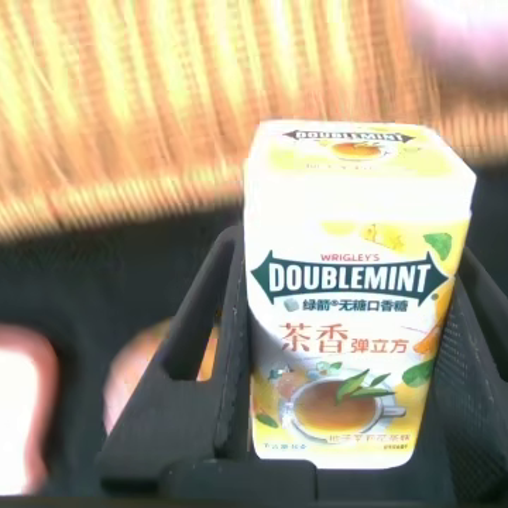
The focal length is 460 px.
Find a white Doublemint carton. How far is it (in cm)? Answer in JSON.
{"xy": [359, 188], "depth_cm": 7.6}
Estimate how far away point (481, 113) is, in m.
0.222
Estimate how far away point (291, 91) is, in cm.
22.6
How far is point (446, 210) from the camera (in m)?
0.078
